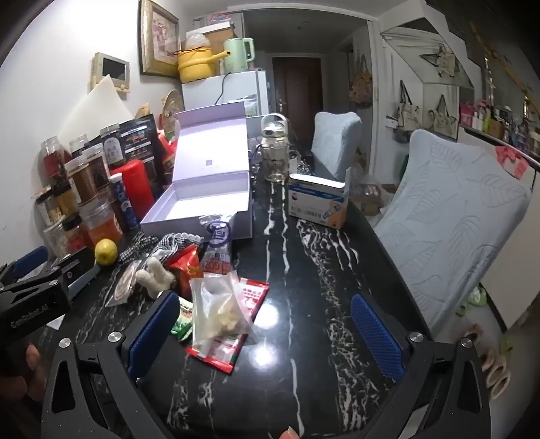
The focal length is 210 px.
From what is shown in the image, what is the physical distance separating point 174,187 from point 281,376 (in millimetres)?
531

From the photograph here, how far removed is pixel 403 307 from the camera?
229 millimetres

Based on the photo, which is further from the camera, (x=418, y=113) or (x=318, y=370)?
(x=418, y=113)

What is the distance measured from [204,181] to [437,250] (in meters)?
0.65

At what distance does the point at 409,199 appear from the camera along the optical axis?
518 millimetres

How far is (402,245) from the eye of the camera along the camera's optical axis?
1.670ft

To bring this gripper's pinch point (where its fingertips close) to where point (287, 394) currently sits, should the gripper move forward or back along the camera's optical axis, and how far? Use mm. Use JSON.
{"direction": "forward", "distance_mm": 32}

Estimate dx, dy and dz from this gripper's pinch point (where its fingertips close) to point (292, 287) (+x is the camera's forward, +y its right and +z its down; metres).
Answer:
(0.156, 0.037, 0.044)

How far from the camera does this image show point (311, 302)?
10.25 inches

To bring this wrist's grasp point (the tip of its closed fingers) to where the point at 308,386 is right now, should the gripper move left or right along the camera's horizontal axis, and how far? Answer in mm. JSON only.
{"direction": "right", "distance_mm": 43}

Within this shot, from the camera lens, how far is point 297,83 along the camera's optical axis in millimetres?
3176

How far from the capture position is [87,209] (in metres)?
0.33

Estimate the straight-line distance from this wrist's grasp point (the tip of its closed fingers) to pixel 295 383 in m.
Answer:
0.13

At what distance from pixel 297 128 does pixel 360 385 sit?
4.17 metres

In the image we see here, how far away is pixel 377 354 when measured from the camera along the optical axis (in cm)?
6.9

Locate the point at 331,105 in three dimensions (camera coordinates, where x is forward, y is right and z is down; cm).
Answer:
(312.5, 118.8, -225.1)

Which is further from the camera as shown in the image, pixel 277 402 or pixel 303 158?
pixel 303 158

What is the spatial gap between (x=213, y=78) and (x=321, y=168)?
866 millimetres

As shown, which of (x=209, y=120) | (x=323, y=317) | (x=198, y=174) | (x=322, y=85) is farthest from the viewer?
(x=322, y=85)

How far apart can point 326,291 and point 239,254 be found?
160 mm

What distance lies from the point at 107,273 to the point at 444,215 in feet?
2.60

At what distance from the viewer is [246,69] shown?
96.0 cm

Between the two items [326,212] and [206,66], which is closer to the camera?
[326,212]

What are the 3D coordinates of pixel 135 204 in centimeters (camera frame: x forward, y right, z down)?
(46.4, -34.1, -6.6)

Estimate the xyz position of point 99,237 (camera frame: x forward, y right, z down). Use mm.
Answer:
(346, -364, 15)

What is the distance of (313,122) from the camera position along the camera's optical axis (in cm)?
357.9

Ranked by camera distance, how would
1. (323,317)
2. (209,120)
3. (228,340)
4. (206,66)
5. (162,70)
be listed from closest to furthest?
(228,340), (323,317), (209,120), (162,70), (206,66)
